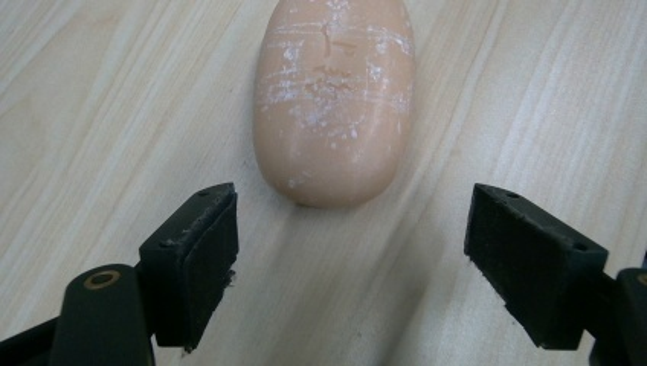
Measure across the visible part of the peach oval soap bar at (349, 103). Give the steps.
True span ≈ 5.4 cm
Opposite edges: (255, 103), (411, 103)
Apparent span = 411 - 255 = 156 px
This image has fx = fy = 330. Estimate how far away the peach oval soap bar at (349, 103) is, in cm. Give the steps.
Depth = focal length × true span / apparent span = 330 × 5.4 / 156 = 11.4 cm
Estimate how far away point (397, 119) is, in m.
0.112
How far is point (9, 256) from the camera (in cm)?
13.4
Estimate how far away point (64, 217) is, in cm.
13.6
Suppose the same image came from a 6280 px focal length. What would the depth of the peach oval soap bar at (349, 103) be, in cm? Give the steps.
Depth = focal length × true span / apparent span = 6280 × 5.4 / 156 = 217.4 cm
